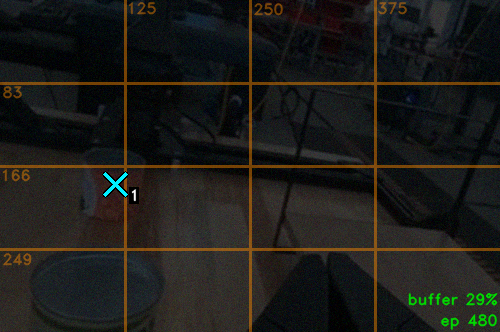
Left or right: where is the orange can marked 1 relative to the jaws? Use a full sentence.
Horizontally, the orange can marked 1 is offset from the gripper to the left.

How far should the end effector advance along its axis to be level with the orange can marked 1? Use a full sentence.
Counting only the direction the gripper points, the orange can marked 1 is ahead of the jaw tips by 0.381 metres.

